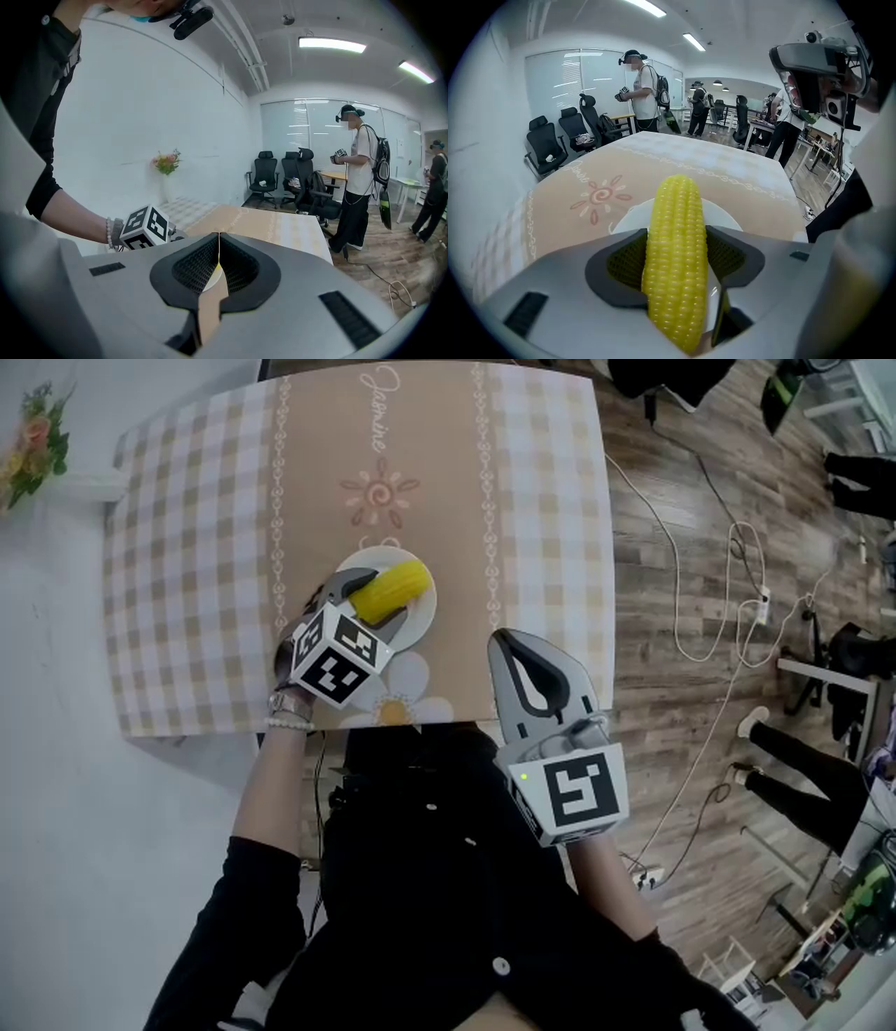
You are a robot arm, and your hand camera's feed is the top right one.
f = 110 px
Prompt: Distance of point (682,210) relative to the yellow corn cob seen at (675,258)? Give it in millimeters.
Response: Best guess: 43 mm.

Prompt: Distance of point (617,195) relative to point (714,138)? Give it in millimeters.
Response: Best guess: 3118 mm.

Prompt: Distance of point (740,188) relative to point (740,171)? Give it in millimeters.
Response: Best guess: 62 mm.

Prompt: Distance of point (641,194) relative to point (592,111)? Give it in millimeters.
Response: Best guess: 1339 mm.

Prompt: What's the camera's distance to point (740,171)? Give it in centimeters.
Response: It's roughly 22.2 cm from the lens.

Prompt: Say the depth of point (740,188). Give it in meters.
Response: It's roughly 0.180 m from the lens.

